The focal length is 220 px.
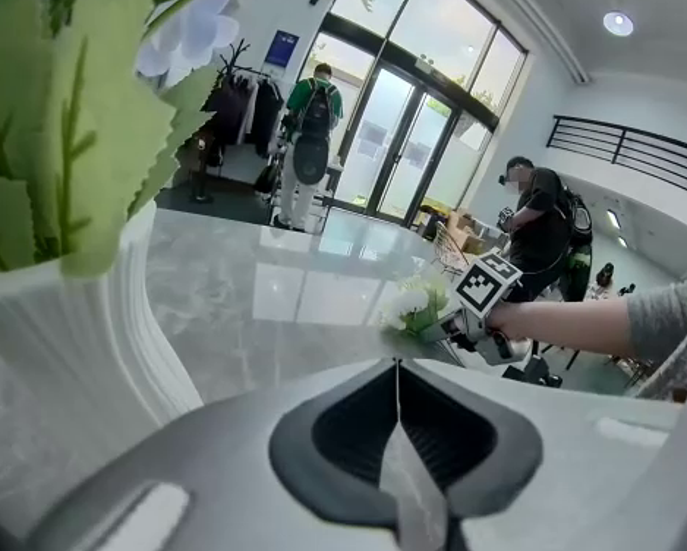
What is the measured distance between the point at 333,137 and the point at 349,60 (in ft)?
3.759

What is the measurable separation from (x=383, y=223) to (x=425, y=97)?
7.321 feet

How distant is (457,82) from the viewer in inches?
97.59

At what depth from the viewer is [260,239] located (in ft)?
1.797

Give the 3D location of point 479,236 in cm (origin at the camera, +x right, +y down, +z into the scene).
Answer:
(240.6, -66.7, 339.7)

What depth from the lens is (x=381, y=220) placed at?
12.466 ft

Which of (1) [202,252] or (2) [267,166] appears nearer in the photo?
(1) [202,252]

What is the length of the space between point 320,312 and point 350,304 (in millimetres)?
71

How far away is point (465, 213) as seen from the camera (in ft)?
11.409

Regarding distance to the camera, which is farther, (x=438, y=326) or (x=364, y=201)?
(x=364, y=201)

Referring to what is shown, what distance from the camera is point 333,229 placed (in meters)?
2.781

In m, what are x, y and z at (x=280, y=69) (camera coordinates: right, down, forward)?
(-0.919, -2.460, 2.089)

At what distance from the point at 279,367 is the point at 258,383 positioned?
0.035 metres

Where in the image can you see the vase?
(43, 372)

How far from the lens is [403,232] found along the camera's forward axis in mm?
3623

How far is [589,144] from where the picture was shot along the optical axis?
78.71 inches

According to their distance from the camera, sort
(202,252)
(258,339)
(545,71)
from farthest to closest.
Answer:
(545,71) > (202,252) > (258,339)

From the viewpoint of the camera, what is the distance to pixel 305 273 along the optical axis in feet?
1.606
